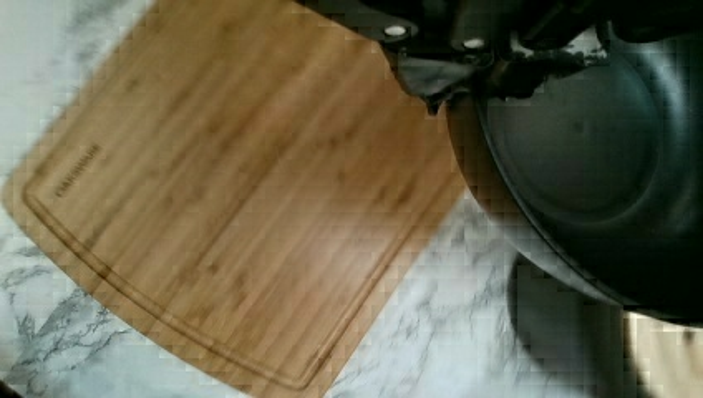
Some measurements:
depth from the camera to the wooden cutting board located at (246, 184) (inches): 15.9
